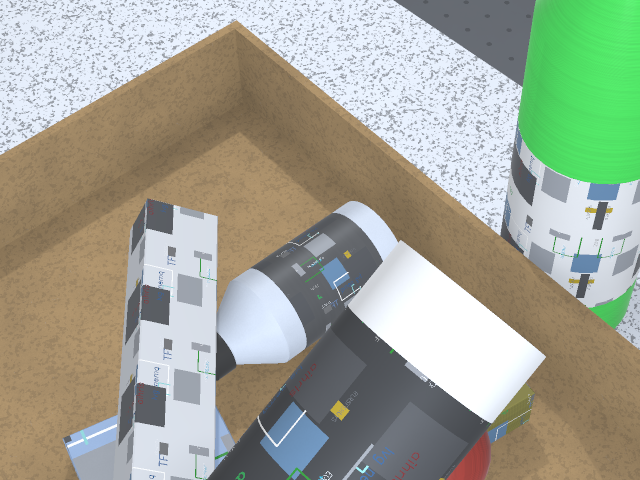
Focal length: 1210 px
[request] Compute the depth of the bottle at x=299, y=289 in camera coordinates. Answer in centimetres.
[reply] That's 72.3 cm.
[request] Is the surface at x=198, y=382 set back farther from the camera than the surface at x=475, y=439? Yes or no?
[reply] Yes
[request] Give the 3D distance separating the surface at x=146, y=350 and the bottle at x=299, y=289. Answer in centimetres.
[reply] My estimate is 11.0 cm.
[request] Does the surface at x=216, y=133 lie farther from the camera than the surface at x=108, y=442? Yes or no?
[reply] Yes
